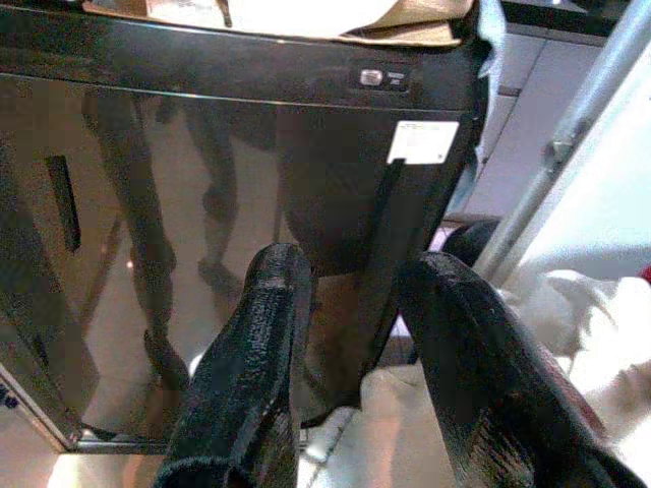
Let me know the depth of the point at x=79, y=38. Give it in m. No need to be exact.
It's about 0.29 m away.
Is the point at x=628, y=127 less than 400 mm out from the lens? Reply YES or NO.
YES
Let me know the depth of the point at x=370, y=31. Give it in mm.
The camera is 297 mm from the point at x=370, y=31.
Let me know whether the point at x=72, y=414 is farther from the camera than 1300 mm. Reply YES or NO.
NO
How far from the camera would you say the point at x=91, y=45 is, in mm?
293 mm from the camera.
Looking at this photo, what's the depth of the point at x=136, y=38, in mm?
Roughly 290 mm.
